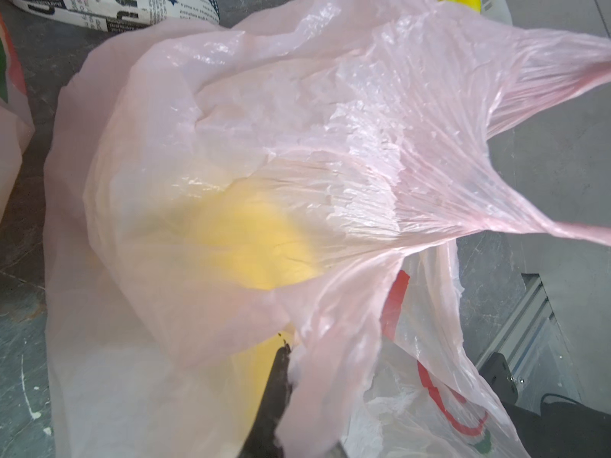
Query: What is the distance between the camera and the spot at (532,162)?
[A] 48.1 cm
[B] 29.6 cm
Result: A
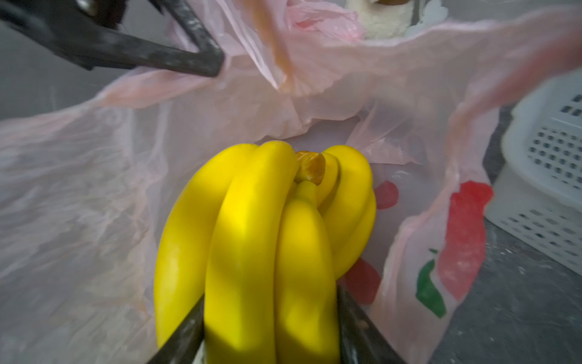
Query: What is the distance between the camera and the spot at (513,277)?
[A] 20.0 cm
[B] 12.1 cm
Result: A
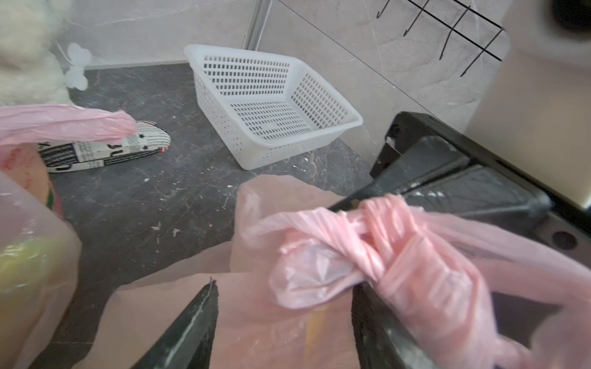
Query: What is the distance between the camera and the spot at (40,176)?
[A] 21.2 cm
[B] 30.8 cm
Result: A
